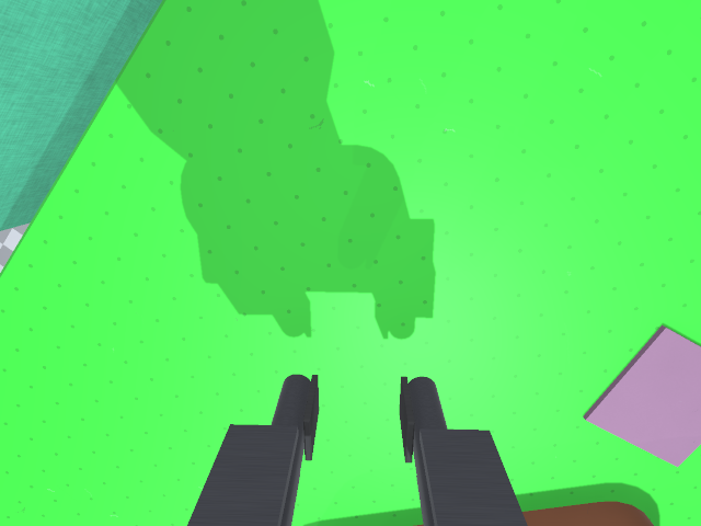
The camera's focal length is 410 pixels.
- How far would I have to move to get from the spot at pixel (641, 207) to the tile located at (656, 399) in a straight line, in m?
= 0.092
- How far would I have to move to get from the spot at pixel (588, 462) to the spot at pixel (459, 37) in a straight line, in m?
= 0.205
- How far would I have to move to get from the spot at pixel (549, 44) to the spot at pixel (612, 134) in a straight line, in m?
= 0.042
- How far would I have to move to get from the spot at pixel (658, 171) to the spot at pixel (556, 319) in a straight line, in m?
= 0.071
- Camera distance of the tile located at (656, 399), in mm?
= 191
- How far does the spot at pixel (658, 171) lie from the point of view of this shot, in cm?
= 16.2
